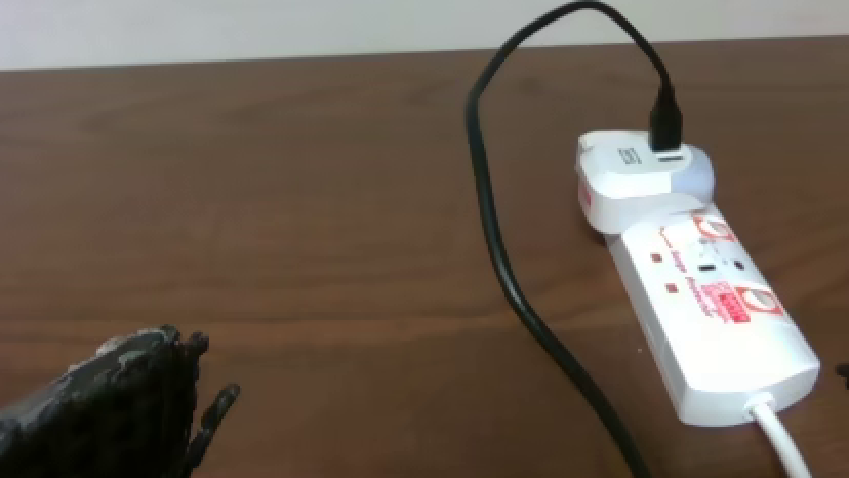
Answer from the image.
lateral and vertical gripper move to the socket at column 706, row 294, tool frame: Right by 0.086 metres, down by 0.115 metres
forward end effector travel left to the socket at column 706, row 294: 0.177 metres
